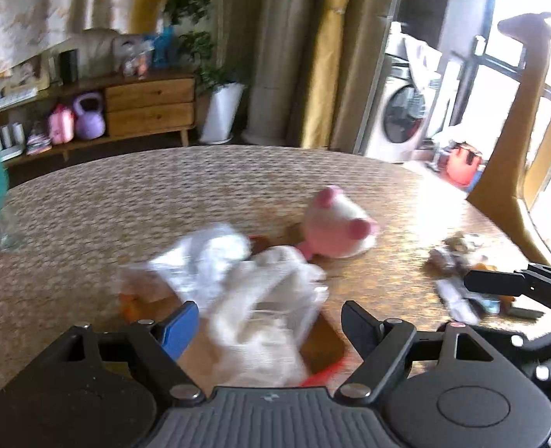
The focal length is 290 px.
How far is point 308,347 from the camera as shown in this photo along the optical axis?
25.9 cm

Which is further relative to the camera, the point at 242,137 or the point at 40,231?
the point at 242,137

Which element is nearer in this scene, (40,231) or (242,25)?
(40,231)

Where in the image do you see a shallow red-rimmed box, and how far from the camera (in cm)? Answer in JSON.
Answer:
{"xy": [324, 374], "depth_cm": 22.1}

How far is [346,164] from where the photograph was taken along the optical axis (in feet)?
2.35

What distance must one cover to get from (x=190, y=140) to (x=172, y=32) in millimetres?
722

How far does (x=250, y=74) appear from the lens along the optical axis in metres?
1.72

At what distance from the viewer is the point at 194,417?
50 millimetres

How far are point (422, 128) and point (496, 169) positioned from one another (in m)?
1.57

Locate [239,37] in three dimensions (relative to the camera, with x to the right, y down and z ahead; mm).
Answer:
(-215, -1158, 1531)

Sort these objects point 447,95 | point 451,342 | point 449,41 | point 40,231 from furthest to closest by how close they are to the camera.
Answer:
point 447,95 > point 449,41 > point 40,231 > point 451,342

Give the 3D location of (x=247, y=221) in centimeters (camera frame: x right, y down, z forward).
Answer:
(-4.6, -0.5, 47.4)

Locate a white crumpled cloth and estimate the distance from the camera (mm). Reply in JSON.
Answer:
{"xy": [258, 288], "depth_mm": 254}

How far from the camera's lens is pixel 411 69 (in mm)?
1601

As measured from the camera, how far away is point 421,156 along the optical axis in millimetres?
2370

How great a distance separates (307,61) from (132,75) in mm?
1004

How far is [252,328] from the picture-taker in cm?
23.0

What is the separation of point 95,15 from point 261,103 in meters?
1.20

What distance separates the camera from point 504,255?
0.53 meters
